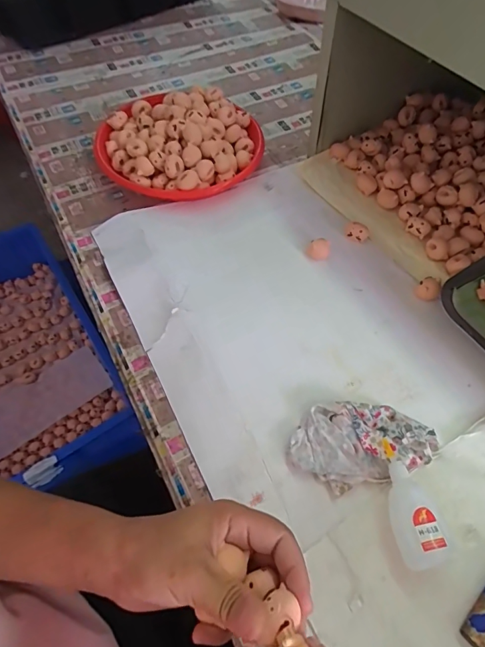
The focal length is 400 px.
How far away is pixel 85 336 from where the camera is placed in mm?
1053

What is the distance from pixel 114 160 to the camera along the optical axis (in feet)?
1.909

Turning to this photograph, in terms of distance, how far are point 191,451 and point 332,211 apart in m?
0.351

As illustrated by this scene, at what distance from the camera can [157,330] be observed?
44.5 cm

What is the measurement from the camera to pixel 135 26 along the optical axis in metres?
0.836

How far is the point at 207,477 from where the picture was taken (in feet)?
1.216

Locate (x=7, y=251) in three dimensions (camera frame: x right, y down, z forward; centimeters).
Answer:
(-64.0, -19.9, 113.8)

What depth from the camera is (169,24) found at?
0.844 metres

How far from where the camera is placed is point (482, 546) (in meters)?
0.333

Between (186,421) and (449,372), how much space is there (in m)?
0.281

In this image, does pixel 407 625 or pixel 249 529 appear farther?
pixel 407 625

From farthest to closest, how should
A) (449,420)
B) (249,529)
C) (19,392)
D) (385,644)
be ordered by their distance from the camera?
(19,392) → (449,420) → (385,644) → (249,529)

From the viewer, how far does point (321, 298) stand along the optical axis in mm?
471

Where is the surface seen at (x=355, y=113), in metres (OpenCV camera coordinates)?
(0.168, -0.313, 0.573)

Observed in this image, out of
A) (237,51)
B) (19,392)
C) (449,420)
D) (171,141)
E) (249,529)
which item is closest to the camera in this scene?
(249,529)

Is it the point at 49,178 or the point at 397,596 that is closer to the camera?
the point at 397,596

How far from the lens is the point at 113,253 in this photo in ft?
1.652

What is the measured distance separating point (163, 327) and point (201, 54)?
2.004 ft

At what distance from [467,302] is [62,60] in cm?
85.2

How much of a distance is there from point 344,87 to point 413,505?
509 mm

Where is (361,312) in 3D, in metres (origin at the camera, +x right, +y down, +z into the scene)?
(0.140, -0.013, 0.461)

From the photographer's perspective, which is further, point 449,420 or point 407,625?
point 449,420

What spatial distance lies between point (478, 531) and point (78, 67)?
93.3 cm
